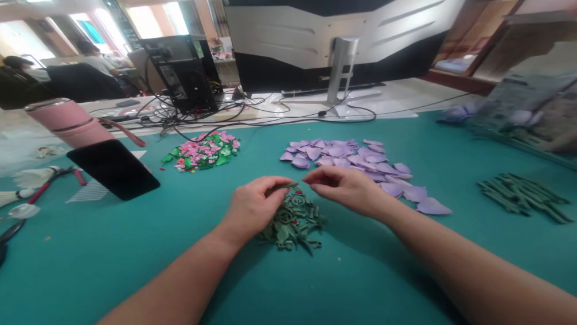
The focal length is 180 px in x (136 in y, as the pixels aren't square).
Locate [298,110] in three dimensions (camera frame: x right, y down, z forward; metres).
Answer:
(0.037, -0.266, 0.683)

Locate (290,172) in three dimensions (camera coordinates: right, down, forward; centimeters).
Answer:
(0.3, 2.8, 42.5)

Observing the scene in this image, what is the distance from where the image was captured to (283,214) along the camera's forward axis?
331 mm

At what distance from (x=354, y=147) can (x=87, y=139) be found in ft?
1.881

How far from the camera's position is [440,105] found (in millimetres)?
644

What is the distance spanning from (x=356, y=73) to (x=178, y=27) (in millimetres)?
8073

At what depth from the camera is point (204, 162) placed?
44.7 cm

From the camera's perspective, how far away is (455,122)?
572mm

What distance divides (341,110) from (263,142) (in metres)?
0.349

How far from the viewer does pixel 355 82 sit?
34.61 inches

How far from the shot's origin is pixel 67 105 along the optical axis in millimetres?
241

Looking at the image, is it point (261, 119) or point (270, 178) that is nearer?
point (270, 178)

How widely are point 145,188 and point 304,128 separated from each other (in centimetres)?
48.6

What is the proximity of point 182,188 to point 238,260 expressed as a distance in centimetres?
22.8

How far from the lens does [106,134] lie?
0.954 ft

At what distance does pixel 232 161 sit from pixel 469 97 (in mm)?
766

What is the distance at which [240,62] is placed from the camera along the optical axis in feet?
1.946

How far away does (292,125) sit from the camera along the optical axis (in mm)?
609

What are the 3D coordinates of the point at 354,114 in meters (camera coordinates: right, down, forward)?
(0.239, -0.235, 0.671)

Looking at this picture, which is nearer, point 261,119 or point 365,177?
point 365,177
